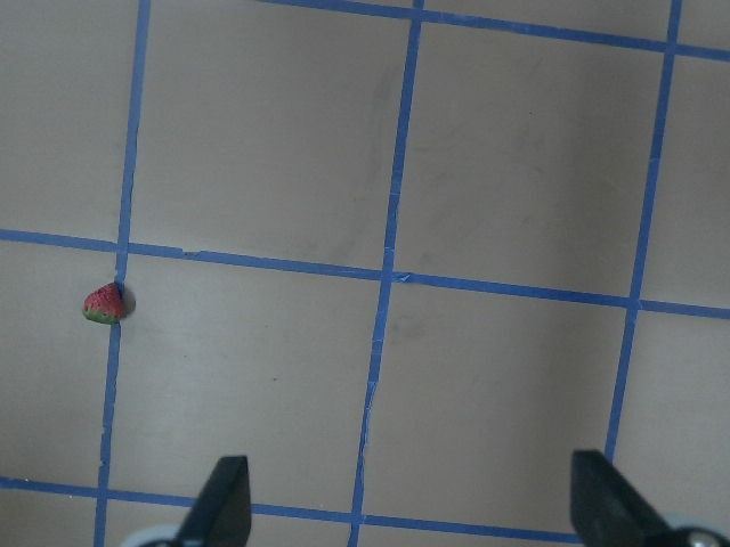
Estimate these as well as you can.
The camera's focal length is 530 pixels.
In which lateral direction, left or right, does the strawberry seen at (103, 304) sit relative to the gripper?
Hmm, left.
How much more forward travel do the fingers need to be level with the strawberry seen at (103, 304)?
I'd say 0.298 meters.
